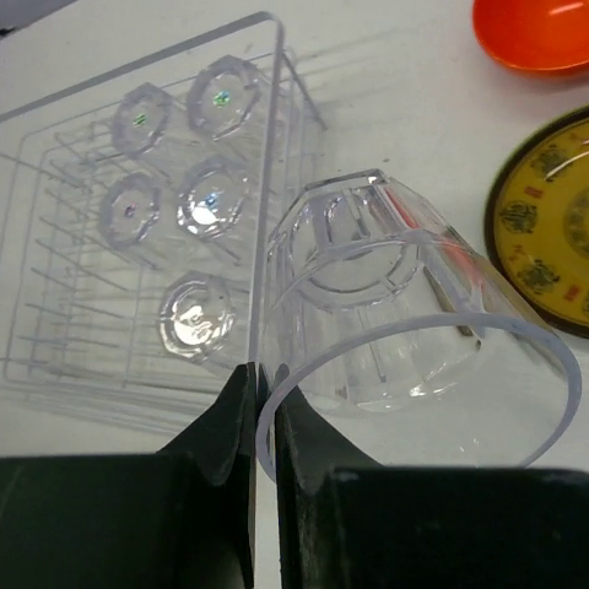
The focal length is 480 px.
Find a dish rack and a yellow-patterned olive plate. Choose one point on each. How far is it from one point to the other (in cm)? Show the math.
Dish rack: pixel (64, 324), depth: about 58.9 cm
Yellow-patterned olive plate: pixel (568, 215), depth: about 30.6 cm
Difference in the image plane: about 45.0 cm
Depth difference = 58.9 - 30.6 = 28.3 cm
Distance = sqrt(difference in the image plane^2 + depth difference^2) = sqrt(45.0^2 + 28.3^2) = 53.2 cm
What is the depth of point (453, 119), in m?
0.37
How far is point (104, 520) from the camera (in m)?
0.03
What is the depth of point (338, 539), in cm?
3.3
